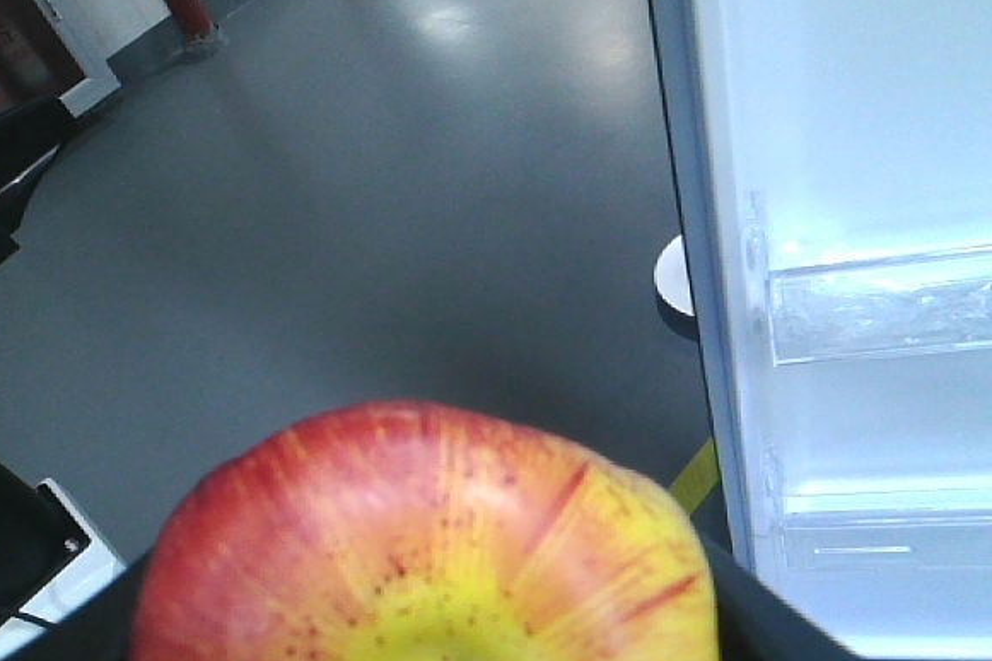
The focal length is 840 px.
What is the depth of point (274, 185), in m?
2.42
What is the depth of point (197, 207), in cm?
247.0
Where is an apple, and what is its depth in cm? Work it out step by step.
Location: (417, 607)
Opposite edges: (139, 607), (712, 607)
Apparent size = 712 − 139 = 573 px
Physical size ≈ 5.9 cm
Depth = focal length × physical size / apparent size = 840 × 5.9 / 573 = 8.6 cm
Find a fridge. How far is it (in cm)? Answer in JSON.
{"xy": [830, 113], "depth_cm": 48.8}
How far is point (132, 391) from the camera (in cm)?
195.2
